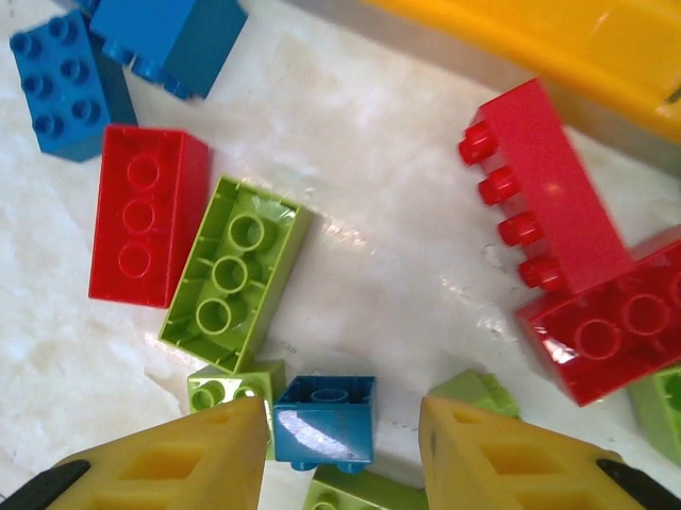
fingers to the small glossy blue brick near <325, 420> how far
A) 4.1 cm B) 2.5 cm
A)
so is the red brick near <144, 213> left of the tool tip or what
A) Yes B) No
A)
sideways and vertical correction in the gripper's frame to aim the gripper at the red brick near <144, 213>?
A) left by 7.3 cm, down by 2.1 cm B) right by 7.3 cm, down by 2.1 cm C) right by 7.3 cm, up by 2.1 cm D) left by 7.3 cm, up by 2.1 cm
D)
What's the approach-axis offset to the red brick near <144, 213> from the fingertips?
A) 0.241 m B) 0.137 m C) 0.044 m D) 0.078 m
D)
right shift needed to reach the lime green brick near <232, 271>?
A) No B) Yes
A)
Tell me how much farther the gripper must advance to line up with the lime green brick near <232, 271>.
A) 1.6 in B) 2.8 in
B)
